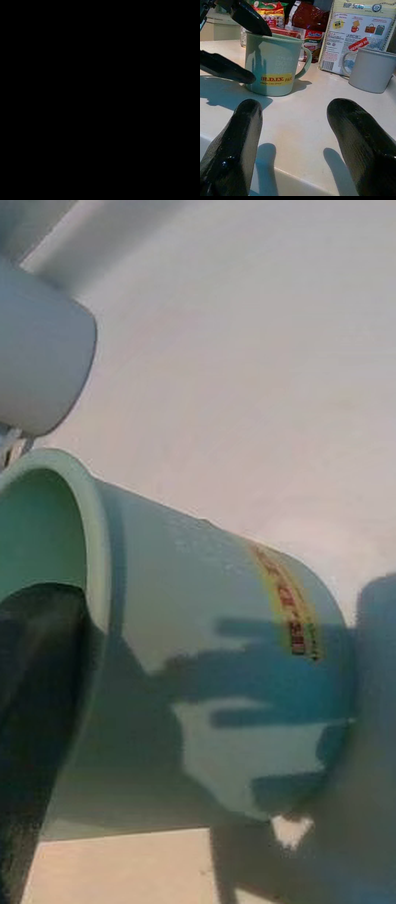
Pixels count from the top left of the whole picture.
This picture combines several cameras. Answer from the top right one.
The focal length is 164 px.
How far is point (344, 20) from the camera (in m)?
0.389
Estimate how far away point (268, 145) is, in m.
0.142
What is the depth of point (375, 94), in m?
0.335
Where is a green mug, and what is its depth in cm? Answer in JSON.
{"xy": [273, 64], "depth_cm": 21.4}
